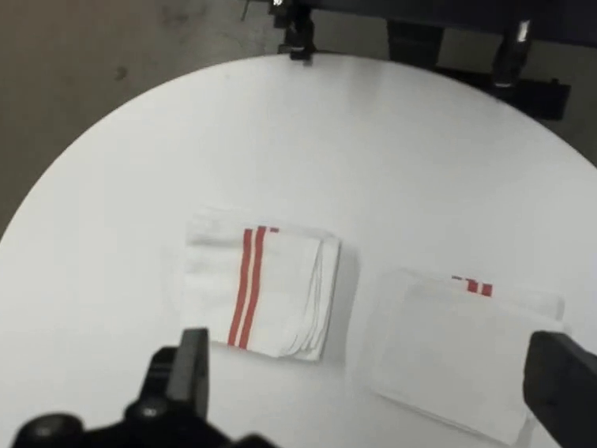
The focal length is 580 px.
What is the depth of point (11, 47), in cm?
169.4
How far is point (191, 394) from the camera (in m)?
0.12
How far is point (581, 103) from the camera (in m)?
1.33
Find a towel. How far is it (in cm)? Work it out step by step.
Position in the image: (260, 265)
Edges: (184, 270), (331, 300)
Span in pixels = √((331 − 184)² + (300 − 270)²) = 150 px
True span ≈ 18.2 cm
Distance from the camera = focal length × true span ÷ span in pixels = 580 × 18.2 ÷ 150 = 70.4 cm
